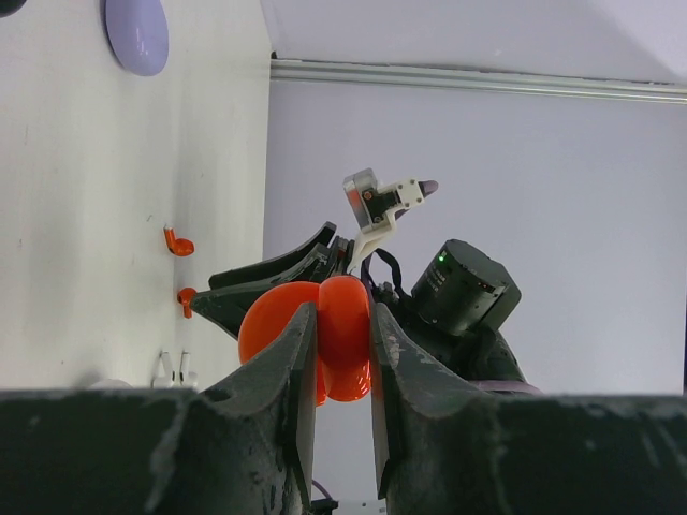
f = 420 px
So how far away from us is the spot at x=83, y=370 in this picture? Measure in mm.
212mm.
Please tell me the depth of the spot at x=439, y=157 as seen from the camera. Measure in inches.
34.3in.
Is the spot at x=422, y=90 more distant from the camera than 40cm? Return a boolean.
True
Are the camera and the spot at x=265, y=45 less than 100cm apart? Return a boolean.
True
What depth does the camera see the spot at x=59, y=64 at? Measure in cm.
18.5cm.
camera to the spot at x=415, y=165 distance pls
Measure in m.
0.870m.
